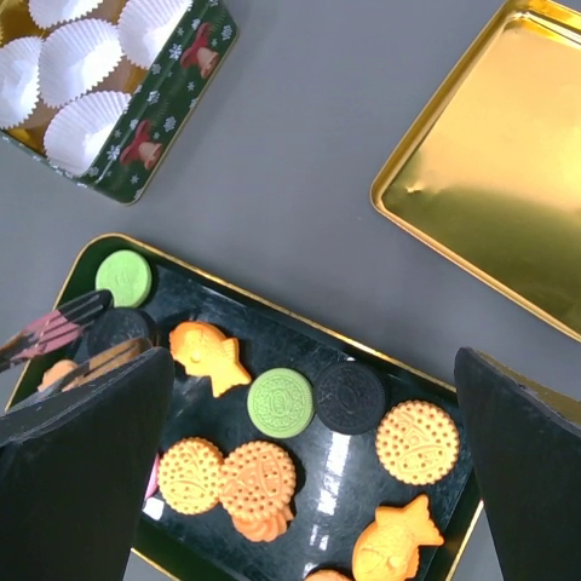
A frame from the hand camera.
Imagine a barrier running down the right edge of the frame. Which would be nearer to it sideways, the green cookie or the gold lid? The gold lid
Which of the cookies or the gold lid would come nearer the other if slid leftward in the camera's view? The gold lid
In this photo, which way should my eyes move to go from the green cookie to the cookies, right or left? Right
